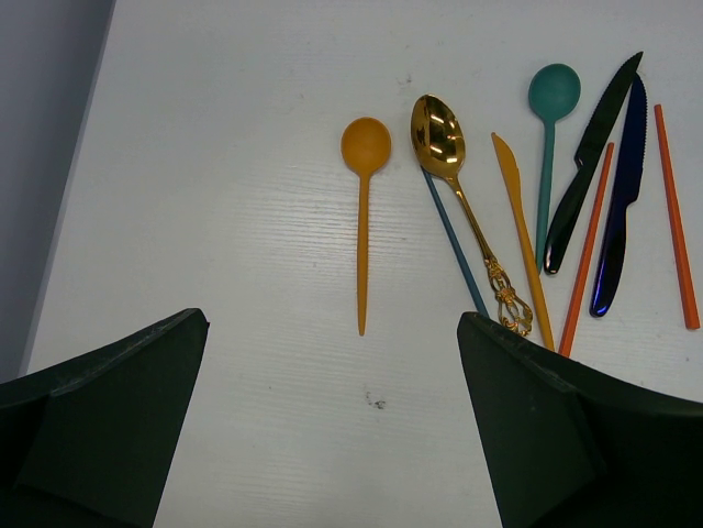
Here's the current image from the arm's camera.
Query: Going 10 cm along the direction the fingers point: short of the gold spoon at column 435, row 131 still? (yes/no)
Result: yes
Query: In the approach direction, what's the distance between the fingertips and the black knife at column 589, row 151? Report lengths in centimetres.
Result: 21.7 cm
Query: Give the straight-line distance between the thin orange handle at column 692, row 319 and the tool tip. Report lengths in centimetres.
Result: 31.4 cm
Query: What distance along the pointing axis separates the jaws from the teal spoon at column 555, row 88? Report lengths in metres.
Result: 0.258 m
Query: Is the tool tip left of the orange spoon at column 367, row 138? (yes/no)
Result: yes
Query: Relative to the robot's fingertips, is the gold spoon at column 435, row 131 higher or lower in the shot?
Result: higher
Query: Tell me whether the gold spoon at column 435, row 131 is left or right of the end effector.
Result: right
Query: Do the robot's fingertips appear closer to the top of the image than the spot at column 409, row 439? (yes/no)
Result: yes
